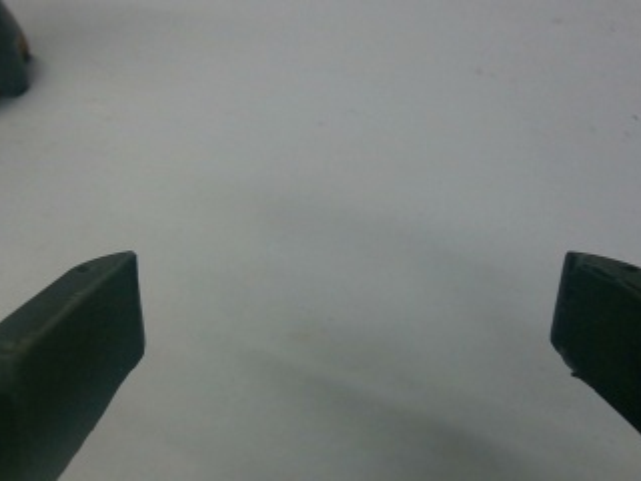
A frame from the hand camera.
The camera's distance to point (47, 73) comes out to 222mm.
Looking at point (57, 381) and point (573, 91), what sits nearer the lens is point (57, 381).
Point (33, 81) is at a depth of 219mm.
